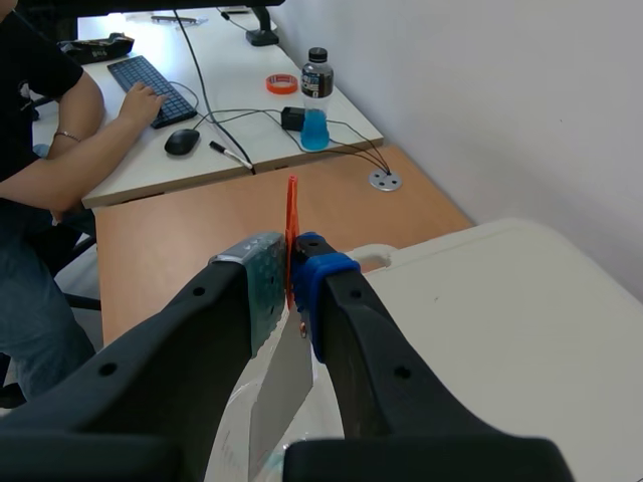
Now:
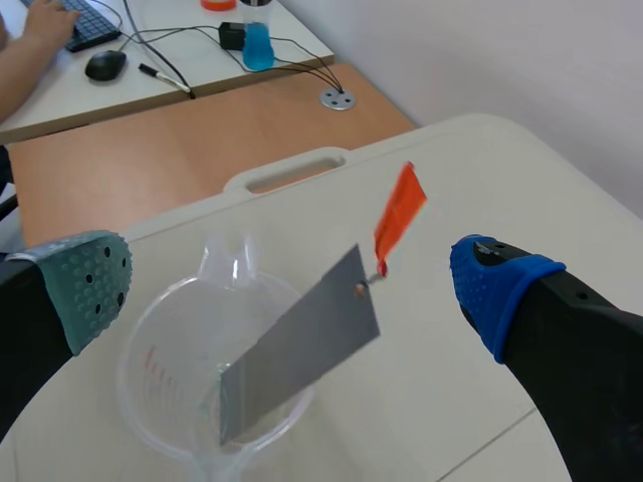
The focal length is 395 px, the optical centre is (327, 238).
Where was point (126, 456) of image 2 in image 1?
out of view
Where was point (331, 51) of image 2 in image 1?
[380, 134]
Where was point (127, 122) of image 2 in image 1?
[195, 193]
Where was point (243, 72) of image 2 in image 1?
[300, 152]
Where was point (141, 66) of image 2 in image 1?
[211, 143]
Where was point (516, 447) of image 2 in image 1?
out of view
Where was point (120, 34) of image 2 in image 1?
[196, 114]
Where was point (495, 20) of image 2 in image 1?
[536, 126]
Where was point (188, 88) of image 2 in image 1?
[250, 165]
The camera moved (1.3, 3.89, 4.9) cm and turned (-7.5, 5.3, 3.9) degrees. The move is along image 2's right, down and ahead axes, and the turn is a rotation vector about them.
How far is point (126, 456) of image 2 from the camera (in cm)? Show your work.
Same point in image 1: out of view, so can't triangulate
Depth ≈ 22.6 cm
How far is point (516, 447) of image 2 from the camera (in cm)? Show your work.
Same point in image 1: out of view, so can't triangulate
Depth ≈ 24.3 cm
